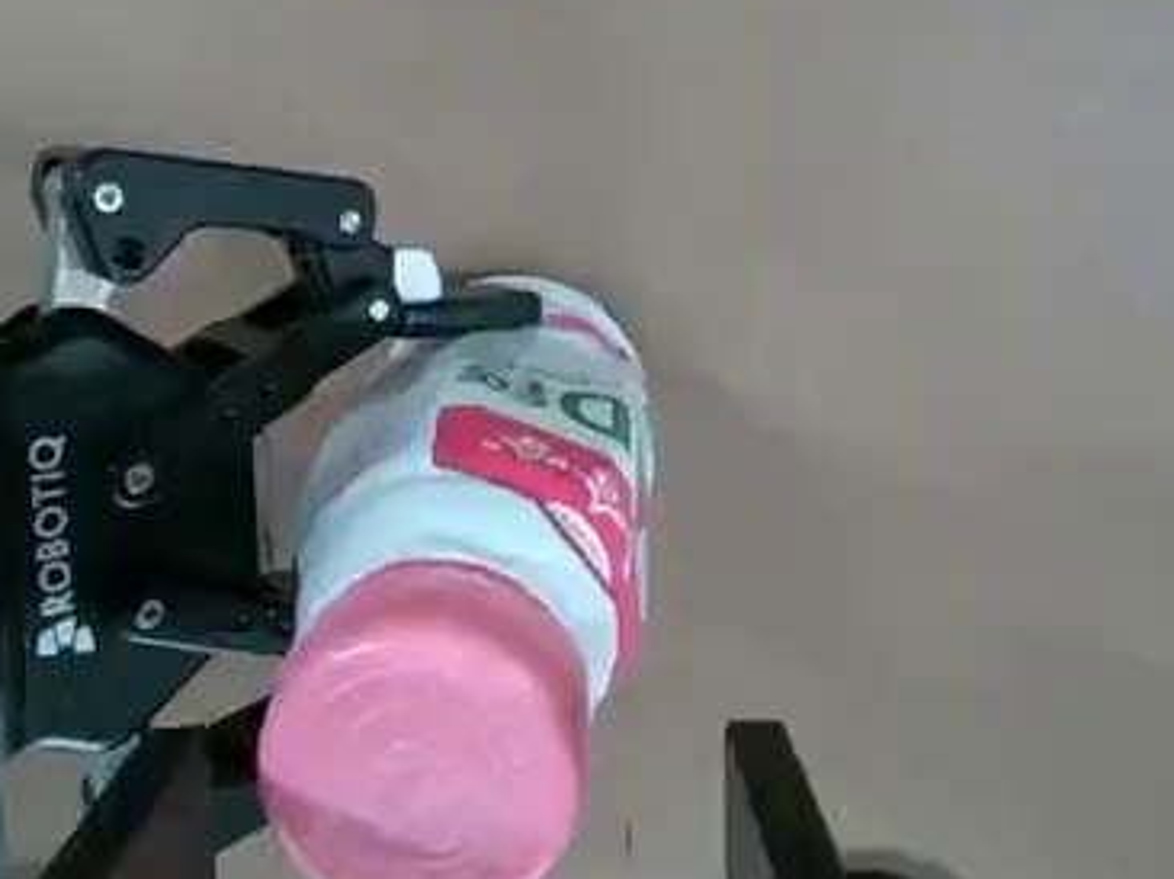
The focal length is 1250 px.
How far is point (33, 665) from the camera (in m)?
0.21
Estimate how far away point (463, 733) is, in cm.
14.1
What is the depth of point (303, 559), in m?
0.19
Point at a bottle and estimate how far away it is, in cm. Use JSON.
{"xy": [469, 556], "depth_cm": 16.3}
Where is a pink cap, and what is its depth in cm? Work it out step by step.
Position in the image: (428, 716)
Endpoints: (261, 742), (585, 742)
Apparent size = 585 - 261 = 324 px
Real size ≈ 3.7 cm
Distance from the camera = focal length * real size / apparent size = 1250 * 3.7 / 324 = 14.3 cm
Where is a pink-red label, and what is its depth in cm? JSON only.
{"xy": [562, 476], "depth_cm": 19.0}
